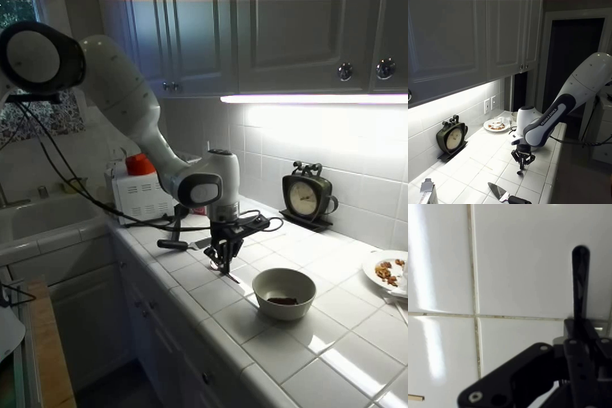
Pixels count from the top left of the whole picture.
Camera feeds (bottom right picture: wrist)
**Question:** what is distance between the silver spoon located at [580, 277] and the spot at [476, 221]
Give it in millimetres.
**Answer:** Close to 84 mm.

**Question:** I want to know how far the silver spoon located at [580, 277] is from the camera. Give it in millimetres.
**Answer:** Estimated at 148 mm.

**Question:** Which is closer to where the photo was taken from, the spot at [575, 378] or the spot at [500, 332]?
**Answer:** The spot at [575, 378] is closer to the camera.

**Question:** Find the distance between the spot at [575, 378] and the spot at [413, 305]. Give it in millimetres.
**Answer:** That's roughly 143 mm.

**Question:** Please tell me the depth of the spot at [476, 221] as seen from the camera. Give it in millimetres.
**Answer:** About 150 mm.

